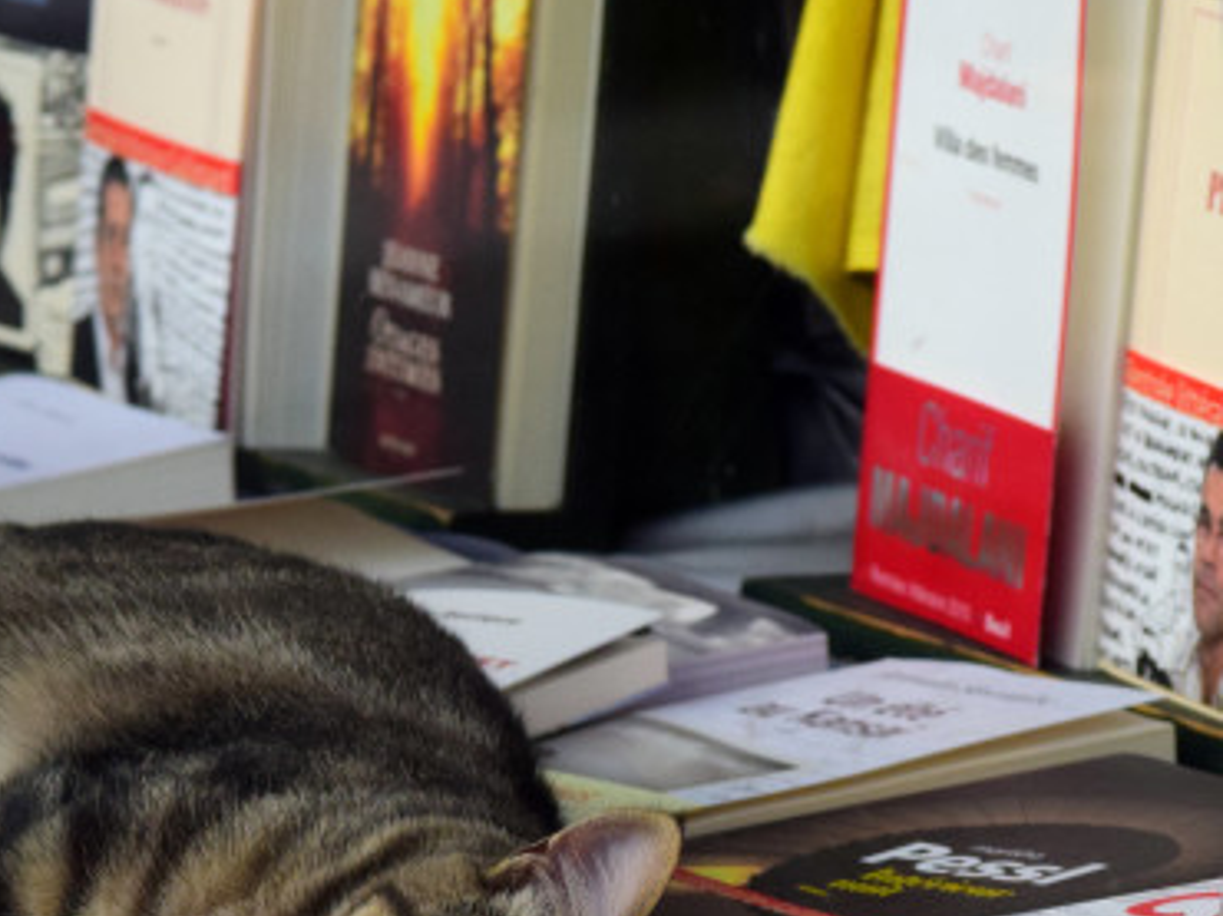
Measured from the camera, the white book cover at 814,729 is 3.8 feet away.
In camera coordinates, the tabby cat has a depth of 3.4 feet.
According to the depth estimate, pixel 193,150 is 4.5 feet from the camera.
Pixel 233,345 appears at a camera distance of 4.5 feet.
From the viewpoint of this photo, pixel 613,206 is 4.2 feet away.
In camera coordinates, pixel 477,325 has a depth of 4.3 feet.
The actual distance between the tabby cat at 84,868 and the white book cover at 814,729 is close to 0.7 feet.
